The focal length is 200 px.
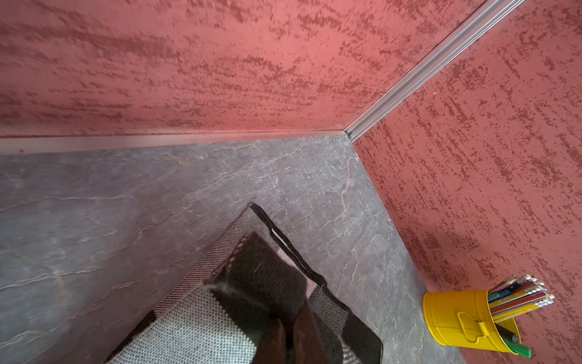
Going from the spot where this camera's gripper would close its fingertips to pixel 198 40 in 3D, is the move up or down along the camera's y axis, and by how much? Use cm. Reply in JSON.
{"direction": "up", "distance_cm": 18.5}

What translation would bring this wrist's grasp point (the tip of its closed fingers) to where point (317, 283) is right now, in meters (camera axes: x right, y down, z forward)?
(0.046, 0.104, 0.232)

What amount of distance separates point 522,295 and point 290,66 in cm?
50.3

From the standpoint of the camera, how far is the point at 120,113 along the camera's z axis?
249 mm

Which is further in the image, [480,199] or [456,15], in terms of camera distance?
[480,199]

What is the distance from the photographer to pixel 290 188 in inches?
15.03

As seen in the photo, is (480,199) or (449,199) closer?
(480,199)

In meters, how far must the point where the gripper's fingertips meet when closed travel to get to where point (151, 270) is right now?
0.206

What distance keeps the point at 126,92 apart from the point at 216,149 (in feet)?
0.429

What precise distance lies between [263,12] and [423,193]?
0.511m

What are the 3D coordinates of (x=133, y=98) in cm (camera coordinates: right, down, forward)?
(-18.2, -9.0, 23.9)

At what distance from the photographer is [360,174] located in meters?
0.521

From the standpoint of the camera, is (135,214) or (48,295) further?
(135,214)

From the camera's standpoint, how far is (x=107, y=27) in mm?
170

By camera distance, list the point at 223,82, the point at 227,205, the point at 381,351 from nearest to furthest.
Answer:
1. the point at 223,82
2. the point at 227,205
3. the point at 381,351

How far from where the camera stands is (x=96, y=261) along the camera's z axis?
0.206 m

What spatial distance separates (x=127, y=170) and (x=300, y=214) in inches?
10.17

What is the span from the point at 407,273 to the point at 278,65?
1.569 ft

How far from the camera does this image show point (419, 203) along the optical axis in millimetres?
521

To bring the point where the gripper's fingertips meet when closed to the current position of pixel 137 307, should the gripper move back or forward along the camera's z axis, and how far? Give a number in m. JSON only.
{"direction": "forward", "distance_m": 0.113}

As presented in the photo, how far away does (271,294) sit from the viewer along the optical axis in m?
0.075

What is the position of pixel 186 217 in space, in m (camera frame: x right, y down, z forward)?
(-0.134, 0.045, 0.267)

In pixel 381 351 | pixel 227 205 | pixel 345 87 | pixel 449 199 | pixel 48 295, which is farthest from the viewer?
pixel 449 199

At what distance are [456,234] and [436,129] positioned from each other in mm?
231

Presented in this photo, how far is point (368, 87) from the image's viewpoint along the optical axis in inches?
17.58

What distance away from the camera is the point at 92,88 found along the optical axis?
0.688 feet

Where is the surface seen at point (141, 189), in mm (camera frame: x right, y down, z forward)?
(-184, 10, 254)
